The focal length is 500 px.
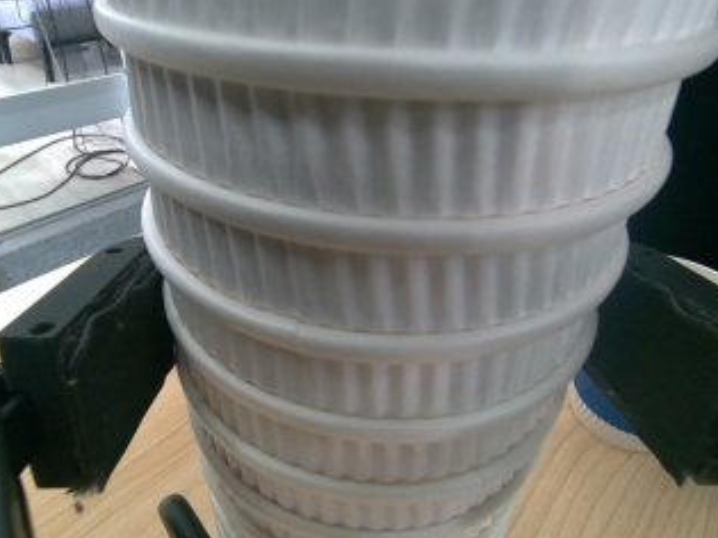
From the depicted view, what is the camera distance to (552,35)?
1.47 inches

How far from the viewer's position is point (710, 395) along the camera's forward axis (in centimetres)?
6.7

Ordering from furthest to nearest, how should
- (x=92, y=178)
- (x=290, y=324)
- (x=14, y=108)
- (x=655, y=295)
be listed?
(x=92, y=178) > (x=14, y=108) > (x=655, y=295) > (x=290, y=324)

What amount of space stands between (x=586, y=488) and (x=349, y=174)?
28.3cm

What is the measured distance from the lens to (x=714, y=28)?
46 mm

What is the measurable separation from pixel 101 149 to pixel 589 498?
88.93 inches

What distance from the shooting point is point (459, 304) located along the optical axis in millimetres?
49

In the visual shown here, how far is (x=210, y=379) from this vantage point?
2.64 inches

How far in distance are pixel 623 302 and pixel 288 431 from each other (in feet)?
0.183

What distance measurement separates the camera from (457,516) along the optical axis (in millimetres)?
79

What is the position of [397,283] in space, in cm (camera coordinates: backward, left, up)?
(-4.8, -0.4, -0.1)

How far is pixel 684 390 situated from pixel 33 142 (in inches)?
101.20

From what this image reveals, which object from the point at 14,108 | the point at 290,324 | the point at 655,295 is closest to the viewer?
the point at 290,324

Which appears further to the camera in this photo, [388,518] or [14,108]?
[14,108]

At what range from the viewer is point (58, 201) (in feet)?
5.688

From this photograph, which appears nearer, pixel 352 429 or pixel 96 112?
pixel 352 429

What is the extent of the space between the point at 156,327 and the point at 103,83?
1.865 m

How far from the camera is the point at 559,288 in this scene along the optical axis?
53 millimetres

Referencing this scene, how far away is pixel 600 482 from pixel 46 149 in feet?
7.880

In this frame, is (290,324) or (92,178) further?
(92,178)

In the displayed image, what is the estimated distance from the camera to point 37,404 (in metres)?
0.067

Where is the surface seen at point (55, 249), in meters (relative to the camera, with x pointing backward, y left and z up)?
(-1.511, 0.951, 0.060)

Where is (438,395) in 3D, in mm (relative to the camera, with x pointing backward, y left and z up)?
(-56, -9, -14)
